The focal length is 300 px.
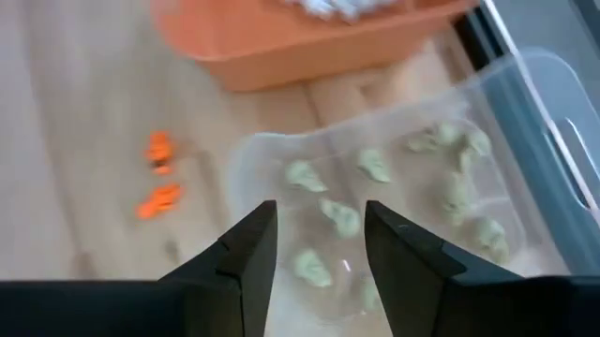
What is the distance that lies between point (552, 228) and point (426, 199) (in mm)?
92

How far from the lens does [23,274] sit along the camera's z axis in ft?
0.76

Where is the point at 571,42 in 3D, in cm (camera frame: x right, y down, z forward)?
(22.8, -10.5, 25.2)

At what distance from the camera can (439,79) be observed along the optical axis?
0.820 ft

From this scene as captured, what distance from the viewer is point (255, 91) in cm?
25.2

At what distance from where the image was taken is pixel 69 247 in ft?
0.77

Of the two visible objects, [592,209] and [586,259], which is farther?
[586,259]

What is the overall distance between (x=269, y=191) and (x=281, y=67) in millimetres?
92

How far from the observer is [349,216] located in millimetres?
211

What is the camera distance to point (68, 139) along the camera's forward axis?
0.814 feet

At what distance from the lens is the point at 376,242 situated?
0.310 feet

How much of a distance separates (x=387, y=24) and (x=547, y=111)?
0.11 meters

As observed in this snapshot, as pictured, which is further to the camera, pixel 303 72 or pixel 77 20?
pixel 77 20

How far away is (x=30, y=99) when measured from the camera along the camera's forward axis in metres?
0.26

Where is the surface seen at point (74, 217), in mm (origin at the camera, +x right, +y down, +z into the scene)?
(-176, 39, 237)

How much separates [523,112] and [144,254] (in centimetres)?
28.9

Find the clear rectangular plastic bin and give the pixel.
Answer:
(525, 140)

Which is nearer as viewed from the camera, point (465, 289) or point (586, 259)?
point (465, 289)
